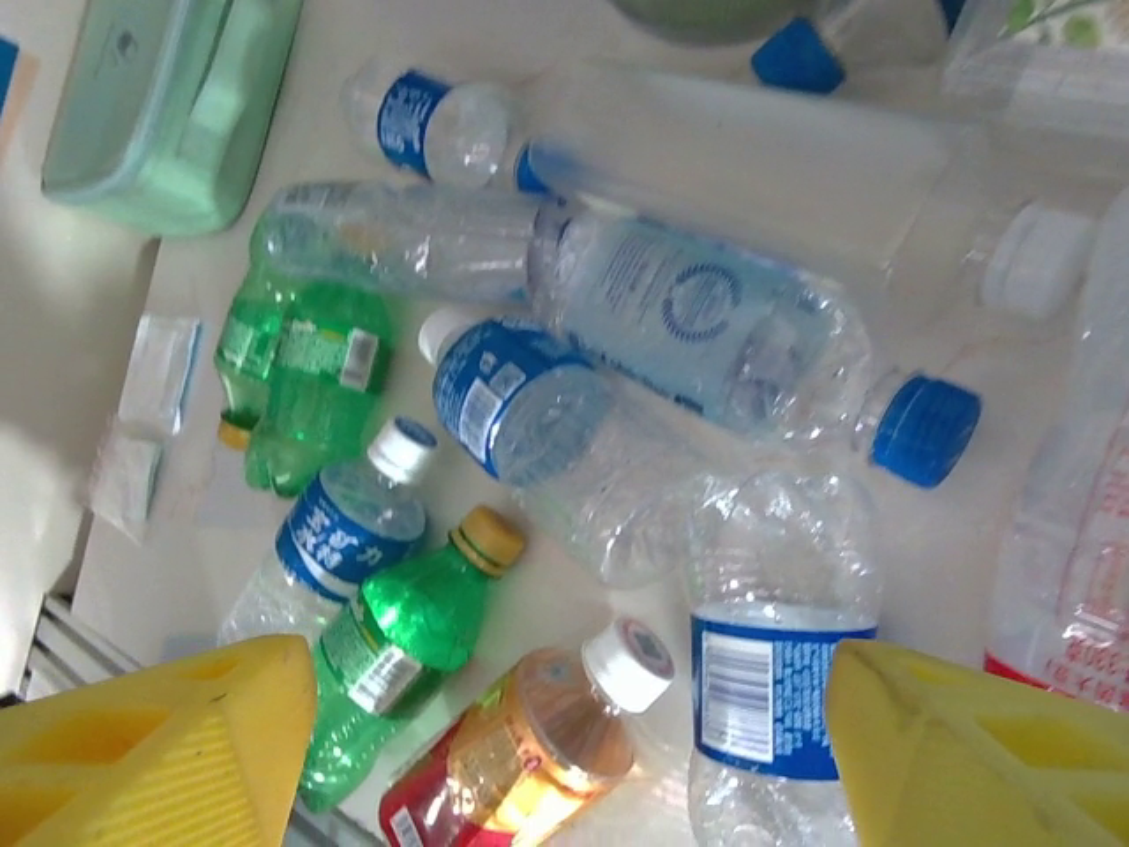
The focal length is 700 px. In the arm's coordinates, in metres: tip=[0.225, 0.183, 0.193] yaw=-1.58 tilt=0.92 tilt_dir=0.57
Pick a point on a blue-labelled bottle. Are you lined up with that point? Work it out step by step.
Blue-labelled bottle: at (777, 671)
Where the gripper would land if lowered straight down: (831, 640)
Gap right in the image ≈ -0.015 m
Gap up in the image ≈ -0.009 m
Image right, in the arm's axes = (cos(yaw), sin(yaw)) = (cos(-1.58), sin(-1.58)) = (-0.009, -1.000)
Image up, in the arm's axes = (-sin(yaw), cos(yaw)) = (1.000, -0.009)
Move = gap right × image right + gap up × image up = -0.015 × (-0.009, -1.000) + (-0.009) × (1.000, -0.009) = (-0.009, 0.015) m
New position = tip + move = (0.225, 0.183) + (-0.009, 0.015) = (0.216, 0.198) m
Distance to move = √((-0.009)² + 0.015²) = 0.017 m
Lined up (within 0.02 m)? 0.017 < 0.02, so yes
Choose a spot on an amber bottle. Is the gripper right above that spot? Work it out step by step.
Amber bottle: at (547, 742)
Where the gripper would land if lowered straight down: (831, 640)
Gap right in the image ≈ -0.100 m
Gap up in the image ≈ -0.037 m
Image right, in the arm's axes = (cos(yaw), sin(yaw)) = (cos(-1.58), sin(-1.58)) = (-0.009, -1.000)
Image up, in the arm's axes = (-sin(yaw), cos(yaw)) = (1.000, -0.009)
Move = gap right × image right + gap up × image up = -0.100 × (-0.009, -1.000) + (-0.037) × (1.000, -0.009) = (-0.036, 0.100) m
New position = tip + move = (0.225, 0.183) + (-0.036, 0.100) = (0.189, 0.283) m
Distance to move = √((-0.036)² + 0.100²) = 0.106 m
Lined up (within 0.02 m)? 0.106 ≥ 0.02, so no
